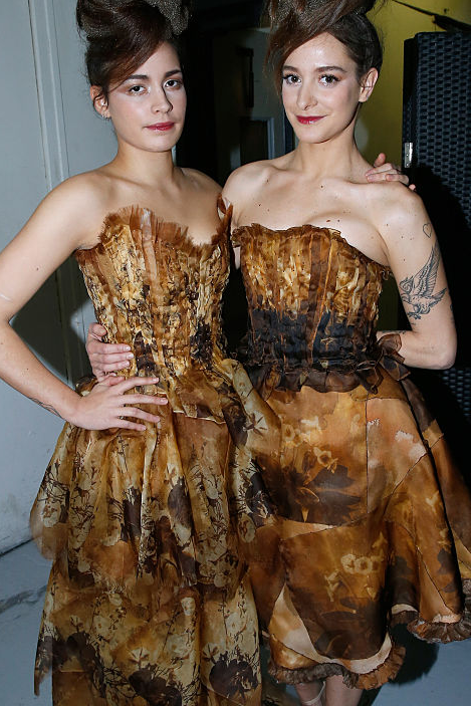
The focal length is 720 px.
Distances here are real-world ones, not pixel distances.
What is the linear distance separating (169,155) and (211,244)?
220 millimetres

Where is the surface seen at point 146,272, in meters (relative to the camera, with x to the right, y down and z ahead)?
(-0.18, -0.16, 1.47)

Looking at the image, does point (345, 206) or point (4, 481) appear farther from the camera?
point (4, 481)

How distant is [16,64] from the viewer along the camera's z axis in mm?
2683

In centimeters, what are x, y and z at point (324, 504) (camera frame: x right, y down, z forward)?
(18, 31, 145)

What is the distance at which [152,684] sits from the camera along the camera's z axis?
1.43m

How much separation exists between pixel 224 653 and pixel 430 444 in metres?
0.61

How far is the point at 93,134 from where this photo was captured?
9.72 ft

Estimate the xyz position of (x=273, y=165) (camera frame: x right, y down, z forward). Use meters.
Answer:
(0.09, -0.42, 1.64)

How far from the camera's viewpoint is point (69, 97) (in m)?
2.85

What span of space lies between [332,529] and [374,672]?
1.05 feet

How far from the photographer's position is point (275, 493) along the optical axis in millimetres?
1497

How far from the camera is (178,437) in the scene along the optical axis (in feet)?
4.78

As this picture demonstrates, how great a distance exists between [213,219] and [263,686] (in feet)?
4.19

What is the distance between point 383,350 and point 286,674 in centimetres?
72

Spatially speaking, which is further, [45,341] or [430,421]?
[45,341]

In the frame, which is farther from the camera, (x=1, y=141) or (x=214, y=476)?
(x=1, y=141)

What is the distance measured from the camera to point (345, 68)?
1.42 meters

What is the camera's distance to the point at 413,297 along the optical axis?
148cm

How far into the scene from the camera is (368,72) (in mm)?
1467

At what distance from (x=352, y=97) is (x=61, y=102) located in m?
1.70
